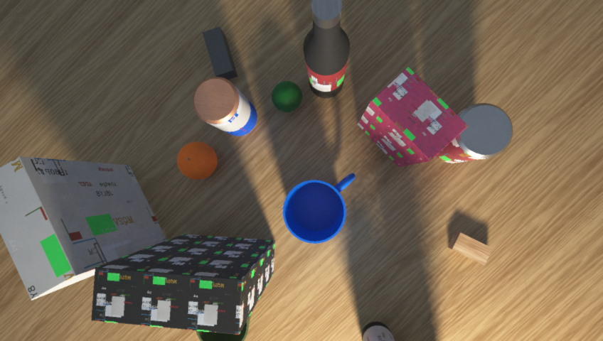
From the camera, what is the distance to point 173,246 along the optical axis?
445mm

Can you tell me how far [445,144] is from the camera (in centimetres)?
36.0

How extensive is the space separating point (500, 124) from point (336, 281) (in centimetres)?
34.1

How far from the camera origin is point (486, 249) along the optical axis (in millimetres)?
487

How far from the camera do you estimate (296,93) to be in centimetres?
49.1

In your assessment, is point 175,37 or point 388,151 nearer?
point 388,151

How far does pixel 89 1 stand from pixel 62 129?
24.5 centimetres

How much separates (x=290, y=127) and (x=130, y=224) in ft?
0.978

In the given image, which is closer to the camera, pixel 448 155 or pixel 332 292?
pixel 448 155

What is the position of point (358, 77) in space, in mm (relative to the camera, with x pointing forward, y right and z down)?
(529, 97, -161)

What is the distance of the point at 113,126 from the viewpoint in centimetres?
56.1

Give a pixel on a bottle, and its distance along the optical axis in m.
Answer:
(326, 49), 0.362 m

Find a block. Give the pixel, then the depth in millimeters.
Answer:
(470,248), 489 millimeters

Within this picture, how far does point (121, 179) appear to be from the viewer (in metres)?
0.514

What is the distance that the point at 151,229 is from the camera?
0.518 m

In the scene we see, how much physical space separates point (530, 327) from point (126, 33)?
2.815ft

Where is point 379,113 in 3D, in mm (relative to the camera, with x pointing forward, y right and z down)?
(380, 96, -71)

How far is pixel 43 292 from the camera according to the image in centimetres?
34.7

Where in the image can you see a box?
(70, 219)

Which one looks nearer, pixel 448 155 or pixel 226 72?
pixel 448 155
